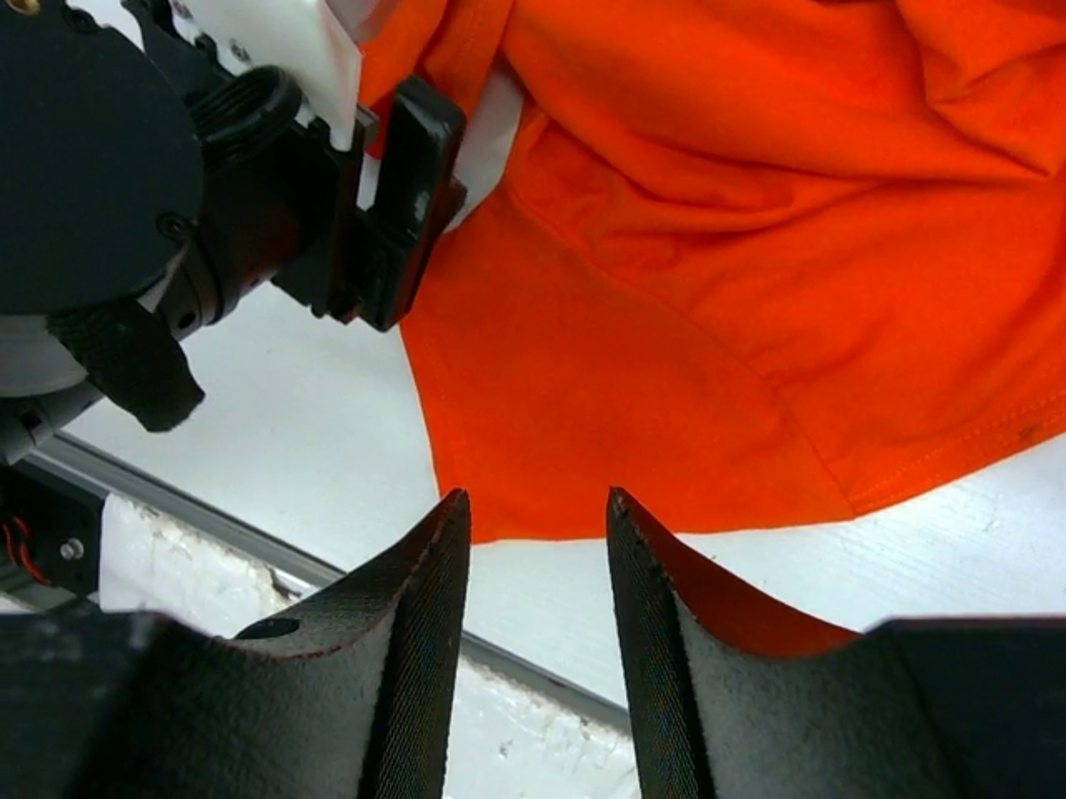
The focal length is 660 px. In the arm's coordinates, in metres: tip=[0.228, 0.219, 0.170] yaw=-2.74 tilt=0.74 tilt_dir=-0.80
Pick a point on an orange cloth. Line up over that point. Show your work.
Orange cloth: pixel (753, 292)
Going straight down, the gripper lands at: (652, 386)
Error right in the image ≈ 0.042 m
Error up in the image ≈ 0.042 m
Image right, in the arm's axes = (cos(yaw), sin(yaw)) = (cos(-2.74), sin(-2.74)) = (-0.920, -0.391)
Image up, in the arm's axes = (-sin(yaw), cos(yaw)) = (0.391, -0.920)
Move = error right × image right + error up × image up = 0.042 × (-0.920, -0.391) + 0.042 × (0.391, -0.920) = (-0.022, -0.055) m
Target = tip + move = (0.228, 0.219) + (-0.022, -0.055) = (0.206, 0.164) m
Distance to move = √((-0.022)² + (-0.055)²) = 0.059 m
Lined up already (within 0.02 m)? 0.059 ≥ 0.02, so no
